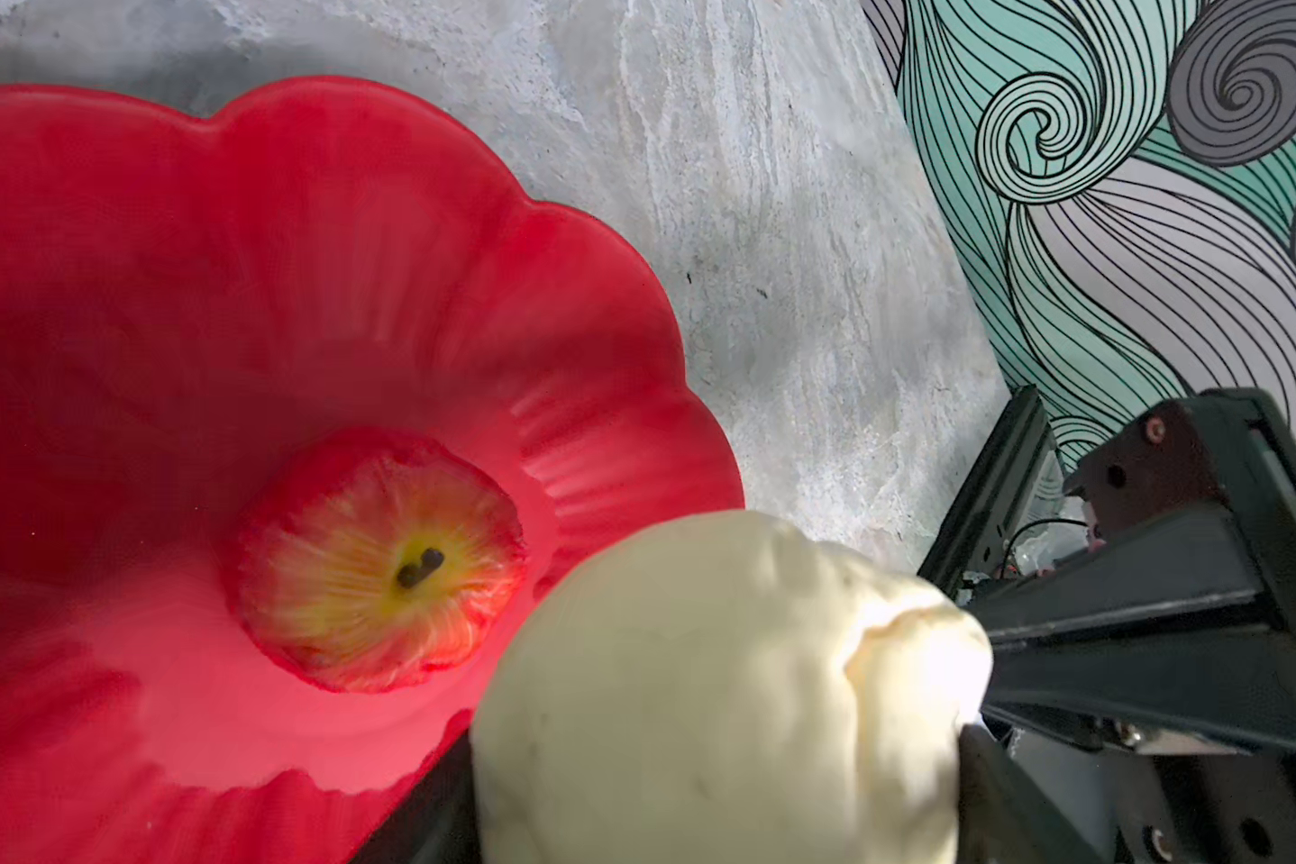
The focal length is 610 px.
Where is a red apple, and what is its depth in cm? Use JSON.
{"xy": [378, 561], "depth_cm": 14.3}
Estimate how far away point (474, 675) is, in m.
0.216
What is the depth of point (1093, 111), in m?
0.548
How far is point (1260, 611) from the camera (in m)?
0.125
